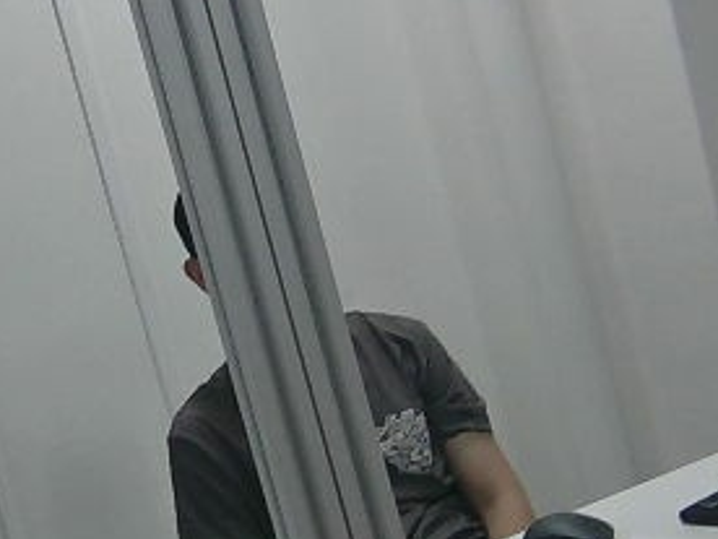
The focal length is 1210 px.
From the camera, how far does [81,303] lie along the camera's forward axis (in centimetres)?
253.4

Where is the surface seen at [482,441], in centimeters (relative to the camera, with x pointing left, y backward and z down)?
(-17.9, -178.5, 25.1)

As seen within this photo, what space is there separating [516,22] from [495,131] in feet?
0.766

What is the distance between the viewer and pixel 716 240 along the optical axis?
8.182 feet

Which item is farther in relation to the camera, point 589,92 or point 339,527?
point 589,92

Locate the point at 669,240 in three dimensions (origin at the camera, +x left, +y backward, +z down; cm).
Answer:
(-62.7, -258.5, -5.4)

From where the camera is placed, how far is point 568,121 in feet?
8.932

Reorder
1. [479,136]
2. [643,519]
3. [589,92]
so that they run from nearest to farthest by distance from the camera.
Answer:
[643,519], [589,92], [479,136]

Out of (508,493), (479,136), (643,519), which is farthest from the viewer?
(479,136)

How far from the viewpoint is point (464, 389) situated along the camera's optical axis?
182.5cm

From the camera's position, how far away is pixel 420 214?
2924 mm

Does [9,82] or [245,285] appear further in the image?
[9,82]

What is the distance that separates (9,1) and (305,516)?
2125 millimetres

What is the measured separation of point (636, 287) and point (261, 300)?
7.093ft

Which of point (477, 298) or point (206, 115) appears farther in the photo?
point (477, 298)

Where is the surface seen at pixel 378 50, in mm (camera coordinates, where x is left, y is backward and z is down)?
(-41, -2893, -506)

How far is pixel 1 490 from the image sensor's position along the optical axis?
2.428 meters

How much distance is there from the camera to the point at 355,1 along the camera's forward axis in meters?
2.871

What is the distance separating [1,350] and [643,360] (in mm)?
1383

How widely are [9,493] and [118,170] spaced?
72.9cm

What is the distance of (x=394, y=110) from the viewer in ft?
9.528

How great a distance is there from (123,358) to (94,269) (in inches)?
7.91

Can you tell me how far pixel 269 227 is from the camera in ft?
2.057
